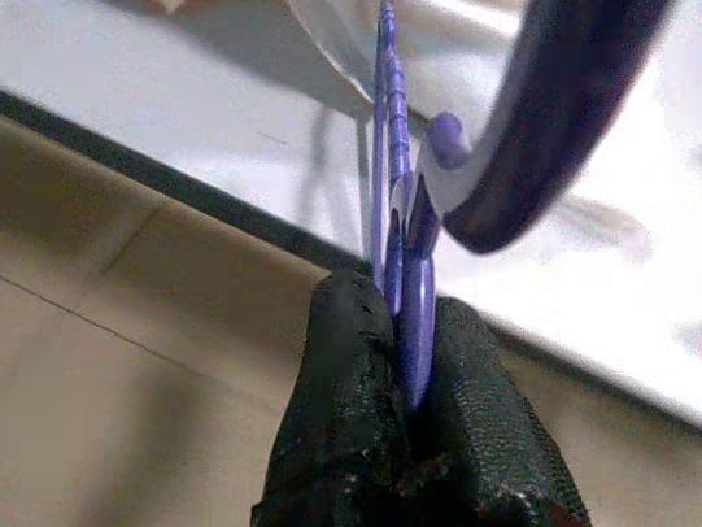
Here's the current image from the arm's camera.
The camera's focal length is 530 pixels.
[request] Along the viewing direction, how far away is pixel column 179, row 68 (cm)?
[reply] approximately 24.2 cm
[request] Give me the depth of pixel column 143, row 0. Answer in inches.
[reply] approximately 10.3 in
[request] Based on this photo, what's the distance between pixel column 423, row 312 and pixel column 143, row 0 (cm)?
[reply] approximately 26.1 cm
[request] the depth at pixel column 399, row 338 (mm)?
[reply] approximately 74 mm
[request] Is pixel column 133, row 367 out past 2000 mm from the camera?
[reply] no
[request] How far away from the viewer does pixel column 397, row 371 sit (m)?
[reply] approximately 0.070 m
